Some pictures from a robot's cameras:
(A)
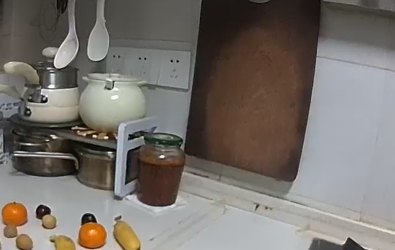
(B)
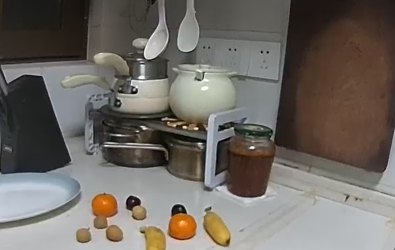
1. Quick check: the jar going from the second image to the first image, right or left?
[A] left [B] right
A
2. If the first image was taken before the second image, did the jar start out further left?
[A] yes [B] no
A
